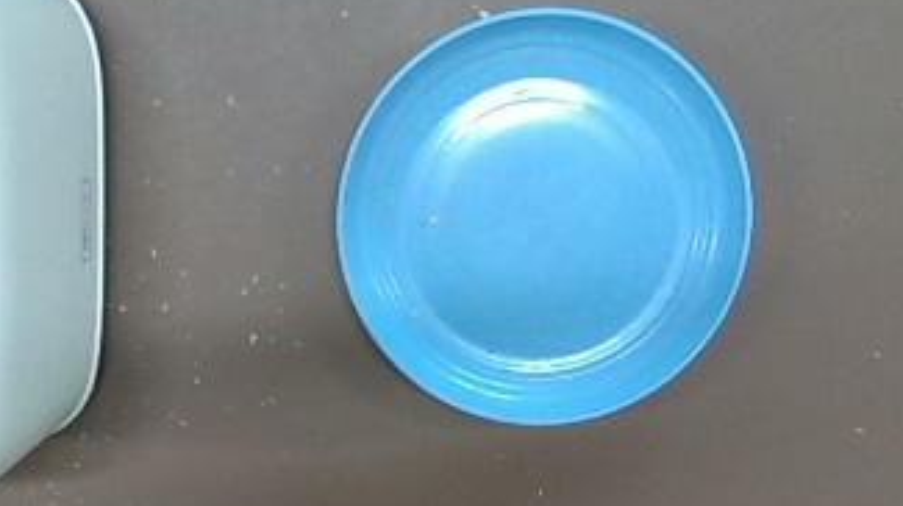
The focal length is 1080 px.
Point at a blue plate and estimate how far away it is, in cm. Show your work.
Pixel: (545, 193)
Edge pixels: (337, 216), (751, 216)
Size in pixels = 751 - 337 = 414 px
True size ≈ 19.8 cm
Distance from the camera = focal length · true size / size in pixels = 1080 · 19.8 / 414 = 51.7 cm
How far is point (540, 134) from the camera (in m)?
0.52
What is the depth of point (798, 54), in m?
0.52
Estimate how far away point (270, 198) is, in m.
0.53
